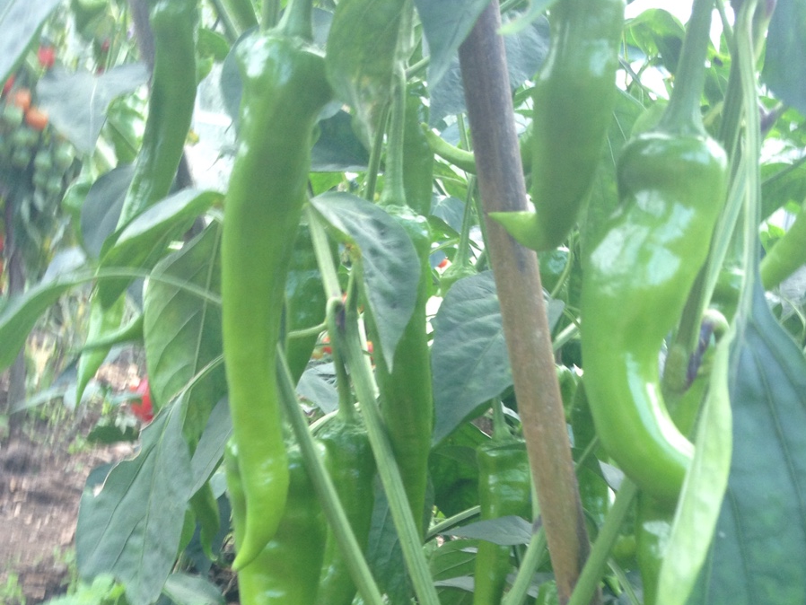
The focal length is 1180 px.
### Kindly provide the distance between the green leaf near <760, 575> and the green chili pepper near <265, 249>. Measure in cm. Just the number.
19.3

### From the camera's point of view, is the green chili pepper near <265, 249> or the green leaf near <760, 575> farther away?
green chili pepper

### If you stretched a string from the spot at <651, 260> straight to the spot at <369, 228>, how long would it be, in cm? Just the number.
10.5

### Is the separation between the spot at <651, 260> and the camera under 50cm? Answer yes or no.
Yes

### Which of these two is further from the camera: the spot at <762, 363>, the spot at <179, 16>?
spot at <179, 16>

### Find the distance between the spot at <179, 16> and the spot at <762, 363>. Measure in cm. Just the number.
23.9

### Tell me the distance between the camera and the spot at <369, 228>. Measure in cm. Just the number.
39.1

